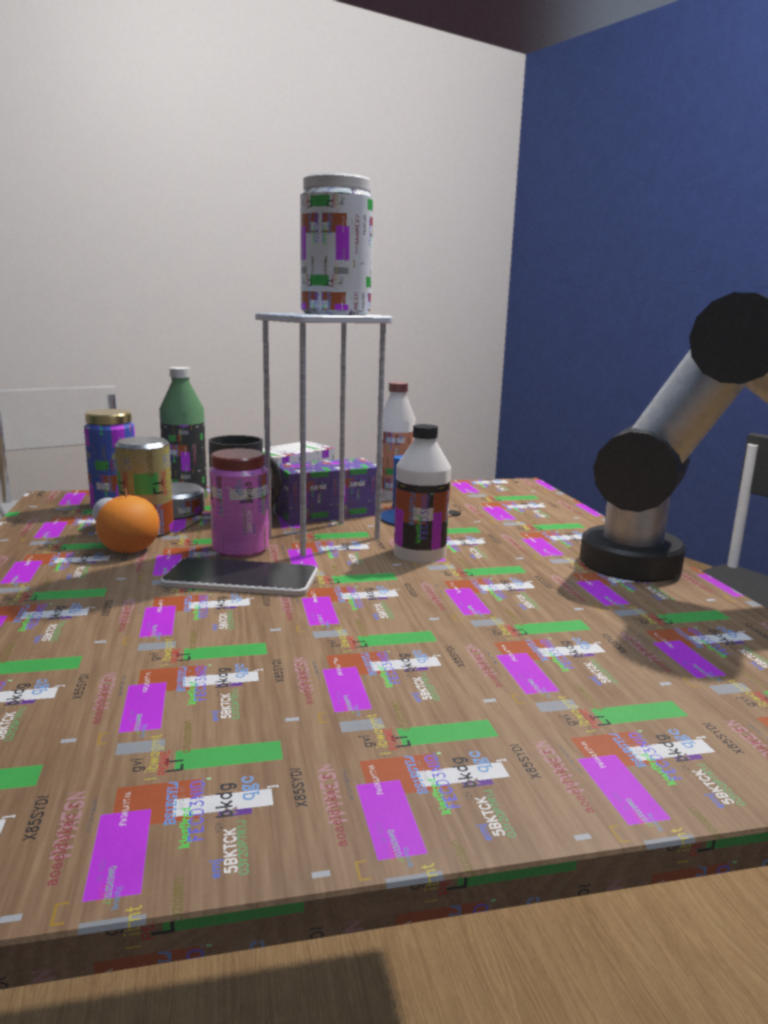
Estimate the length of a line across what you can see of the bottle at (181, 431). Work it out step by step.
Real size: about 16.9 cm
Edges: (179, 367), (184, 481)
Size in the image = sqrt((184 - 179)^2 + (481 - 367)^2) = 114 px
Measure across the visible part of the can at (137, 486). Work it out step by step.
Real size: about 6.4 cm
Edges: (118, 488), (171, 485)
Size in the image = sqrt((171 - 118)^2 + (488 - 485)^2) = 53 px
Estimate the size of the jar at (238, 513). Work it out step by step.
Real size: about 12.8 cm
Edges: (238, 449), (239, 557)
Size in the image = sqrt((239 - 238)^2 + (557 - 449)^2) = 108 px
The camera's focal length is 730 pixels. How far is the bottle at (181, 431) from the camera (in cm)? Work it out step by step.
Distance = focal length * real size / size in the image = 730 * 16.9 / 114 = 108.2 cm
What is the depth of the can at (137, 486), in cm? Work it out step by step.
Distance = focal length * real size / size in the image = 730 * 6.4 / 53 = 88.2 cm
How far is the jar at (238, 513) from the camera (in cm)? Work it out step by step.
Distance = focal length * real size / size in the image = 730 * 12.8 / 108 = 86.5 cm
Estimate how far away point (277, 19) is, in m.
3.270
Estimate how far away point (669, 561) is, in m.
0.837
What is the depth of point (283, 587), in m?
0.774
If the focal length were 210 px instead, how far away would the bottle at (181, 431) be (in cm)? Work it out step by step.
Distance = focal length * real size / size in the image = 210 * 16.9 / 114 = 31.1 cm
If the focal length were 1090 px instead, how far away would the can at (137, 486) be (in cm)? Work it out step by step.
Distance = focal length * real size / size in the image = 1090 * 6.4 / 53 = 131.6 cm
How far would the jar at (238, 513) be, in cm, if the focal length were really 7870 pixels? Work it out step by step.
Distance = focal length * real size / size in the image = 7870 * 12.8 / 108 = 932.7 cm
